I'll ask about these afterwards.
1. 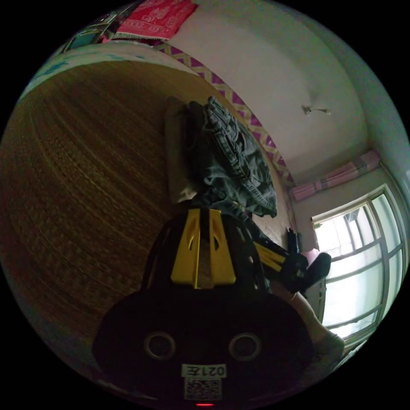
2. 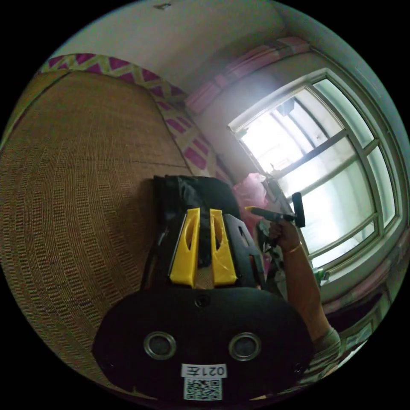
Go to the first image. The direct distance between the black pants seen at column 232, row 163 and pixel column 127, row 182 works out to 22.1 centimetres.
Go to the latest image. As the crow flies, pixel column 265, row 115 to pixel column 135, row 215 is 191.6 centimetres.
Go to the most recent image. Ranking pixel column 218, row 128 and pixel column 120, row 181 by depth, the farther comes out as pixel column 218, row 128.
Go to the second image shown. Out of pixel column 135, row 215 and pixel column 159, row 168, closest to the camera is pixel column 135, row 215.
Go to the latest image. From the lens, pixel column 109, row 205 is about 29.1 centimetres away.
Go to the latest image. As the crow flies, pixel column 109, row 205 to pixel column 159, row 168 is 31.2 centimetres.
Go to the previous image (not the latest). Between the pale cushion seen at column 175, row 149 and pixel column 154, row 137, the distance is 9.4 centimetres.
